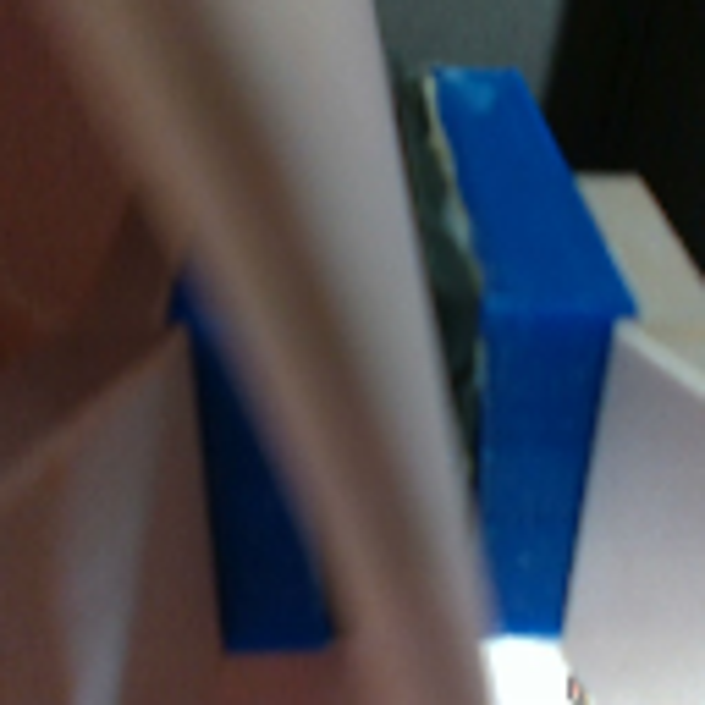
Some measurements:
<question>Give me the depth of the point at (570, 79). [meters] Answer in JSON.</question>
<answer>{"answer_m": 0.628}</answer>
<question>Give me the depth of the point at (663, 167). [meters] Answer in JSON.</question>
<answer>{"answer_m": 0.651}</answer>
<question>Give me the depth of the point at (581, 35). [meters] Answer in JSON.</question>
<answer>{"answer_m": 0.620}</answer>
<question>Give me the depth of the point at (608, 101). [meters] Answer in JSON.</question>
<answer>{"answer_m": 0.636}</answer>
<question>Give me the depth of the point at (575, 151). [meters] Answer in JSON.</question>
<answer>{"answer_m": 0.643}</answer>
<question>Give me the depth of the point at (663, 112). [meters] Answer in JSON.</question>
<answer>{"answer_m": 0.640}</answer>
